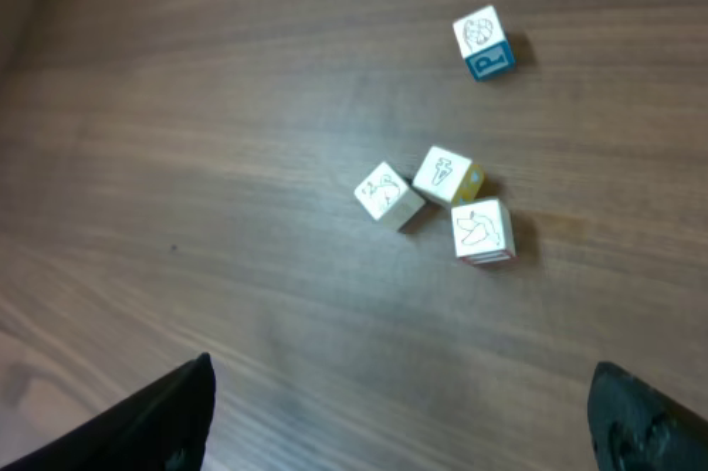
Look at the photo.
From the bird cube near 485,50, the jaws are off to the left as seen in the photo.
Toward the cat cube near 483,229, the bird cube near 485,50 must move in the image in this vertical direction: down.
To line up with the gripper, the cat cube near 483,229 must be moved to the left in this image.
